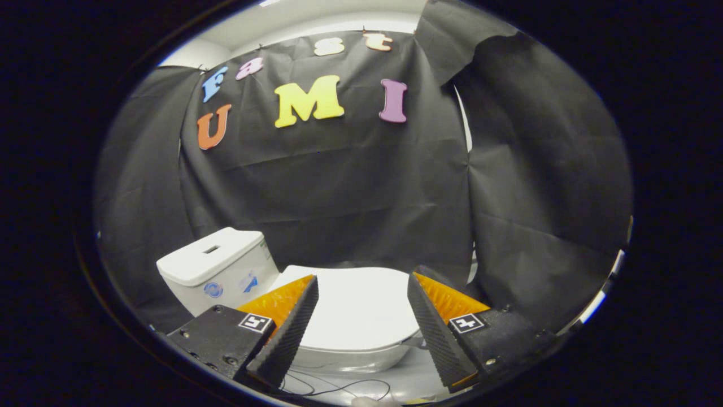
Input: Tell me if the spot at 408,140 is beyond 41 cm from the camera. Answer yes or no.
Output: yes
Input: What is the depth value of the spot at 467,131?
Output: Approximately 87.6 cm.
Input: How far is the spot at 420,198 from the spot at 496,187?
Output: I get 46.3 cm.
